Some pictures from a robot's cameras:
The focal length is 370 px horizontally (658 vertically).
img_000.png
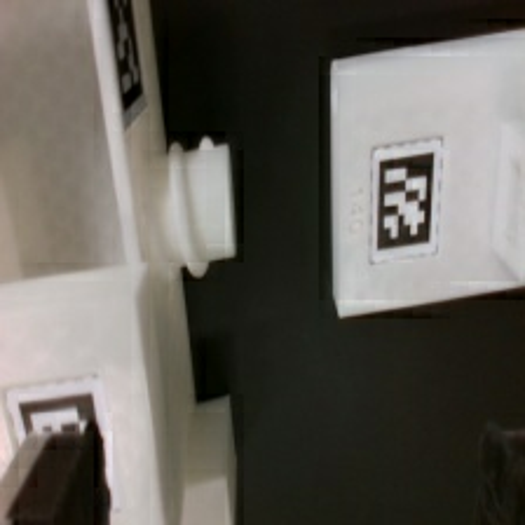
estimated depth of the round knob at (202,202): 11 cm
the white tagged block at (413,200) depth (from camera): 14 cm
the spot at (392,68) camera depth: 13 cm
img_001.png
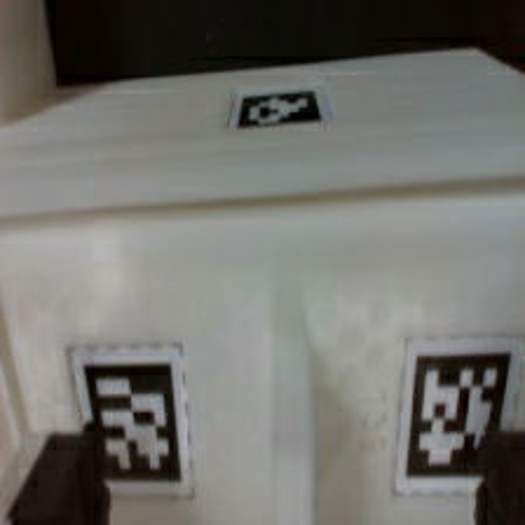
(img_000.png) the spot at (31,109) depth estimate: 14 cm
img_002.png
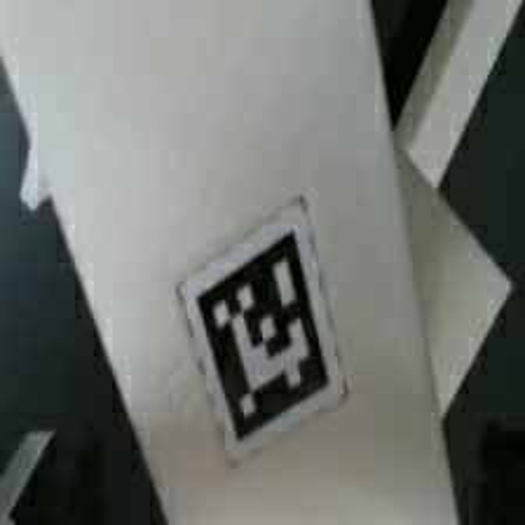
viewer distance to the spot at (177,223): 7 cm
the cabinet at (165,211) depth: 7 cm
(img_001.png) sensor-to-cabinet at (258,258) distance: 8 cm
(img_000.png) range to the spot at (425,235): 14 cm
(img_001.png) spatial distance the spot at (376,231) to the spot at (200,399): 4 cm
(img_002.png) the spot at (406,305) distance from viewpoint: 7 cm
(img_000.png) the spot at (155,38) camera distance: 13 cm
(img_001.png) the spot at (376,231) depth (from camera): 7 cm
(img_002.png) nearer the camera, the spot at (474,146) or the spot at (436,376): The spot at (436,376)
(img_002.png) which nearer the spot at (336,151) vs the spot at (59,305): The spot at (336,151)
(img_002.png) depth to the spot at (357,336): 7 cm
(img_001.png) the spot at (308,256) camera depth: 8 cm
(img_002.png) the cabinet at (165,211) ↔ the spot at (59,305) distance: 22 cm
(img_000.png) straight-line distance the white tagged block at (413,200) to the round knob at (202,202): 8 cm
